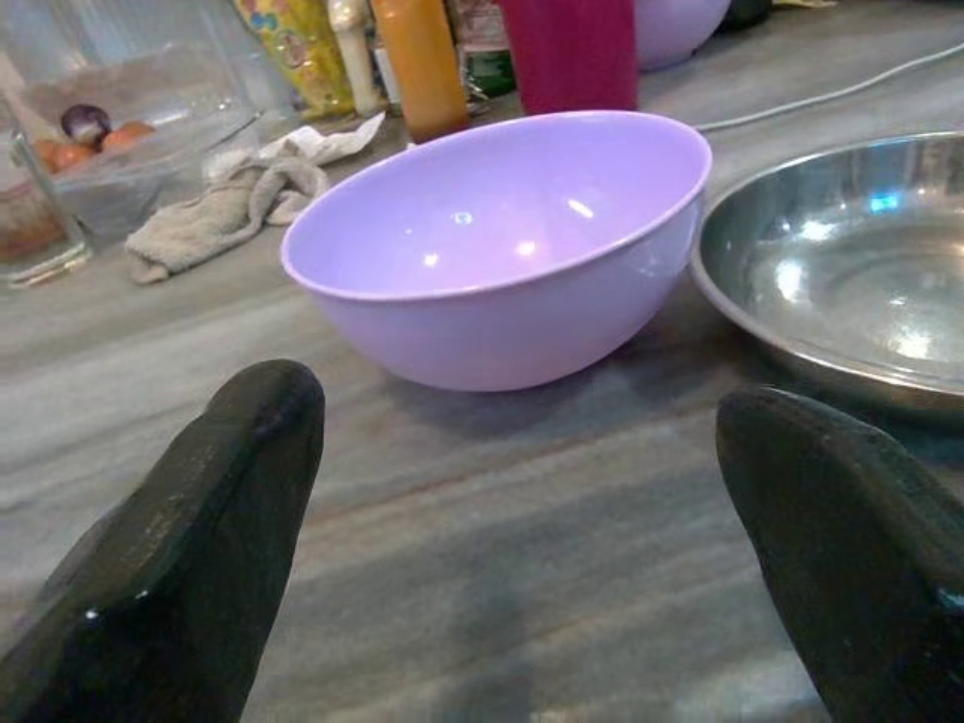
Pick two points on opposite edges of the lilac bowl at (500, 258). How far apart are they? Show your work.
Real size ≈ 11.7 cm
Edges: (317, 304), (700, 208)
Size in the image = sqrt((700 - 317)^2 + (304 - 208)^2) = 395 px
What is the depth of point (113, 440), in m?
0.26
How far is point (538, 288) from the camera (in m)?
0.15
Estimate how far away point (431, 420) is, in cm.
22.1
